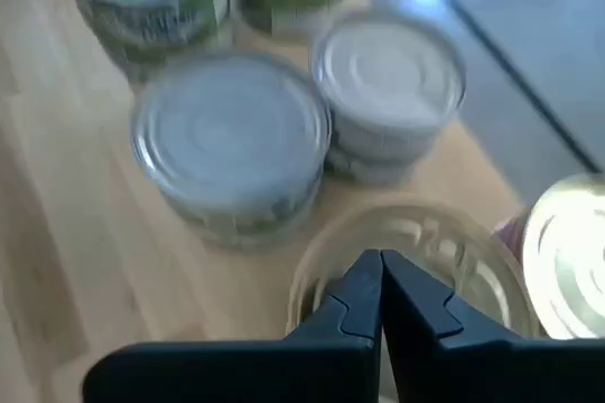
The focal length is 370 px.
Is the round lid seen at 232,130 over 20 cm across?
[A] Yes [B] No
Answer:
[B] No
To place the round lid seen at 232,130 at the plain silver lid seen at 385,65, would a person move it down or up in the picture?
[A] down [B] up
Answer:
[B] up
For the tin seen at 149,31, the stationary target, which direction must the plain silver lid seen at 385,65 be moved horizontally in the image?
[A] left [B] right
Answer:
[A] left
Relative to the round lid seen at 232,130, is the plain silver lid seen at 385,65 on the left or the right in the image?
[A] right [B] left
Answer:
[A] right
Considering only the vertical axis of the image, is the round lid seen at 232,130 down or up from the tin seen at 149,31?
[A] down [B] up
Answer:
[A] down
